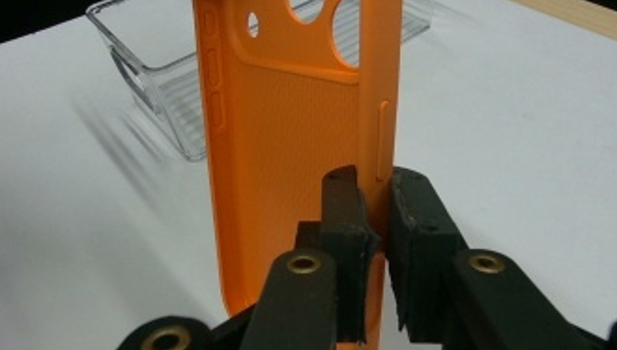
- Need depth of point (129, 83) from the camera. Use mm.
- ~281 millimetres
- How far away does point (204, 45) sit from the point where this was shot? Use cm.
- ~13.1 centimetres
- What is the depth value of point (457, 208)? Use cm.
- ~23.4 centimetres
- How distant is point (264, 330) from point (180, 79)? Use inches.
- ~7.9 inches
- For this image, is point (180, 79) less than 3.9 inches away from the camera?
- no
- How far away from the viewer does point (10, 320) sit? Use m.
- ~0.211 metres
